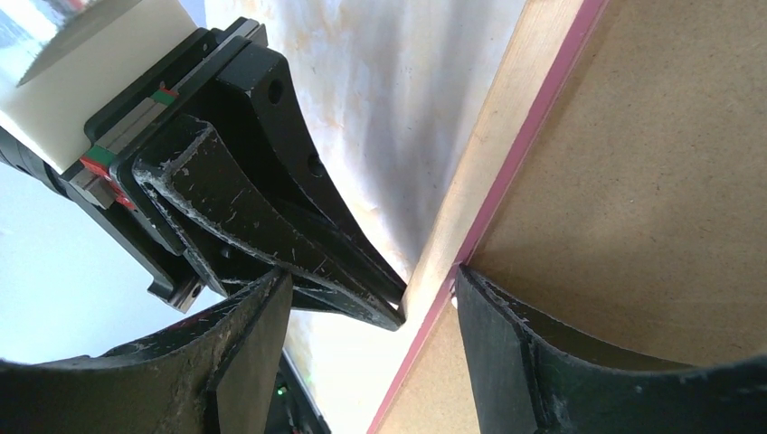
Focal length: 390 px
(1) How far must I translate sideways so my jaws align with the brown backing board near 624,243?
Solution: Seen from the wrist camera, the brown backing board near 624,243 is offset from the fingertips by 6.8 cm right.
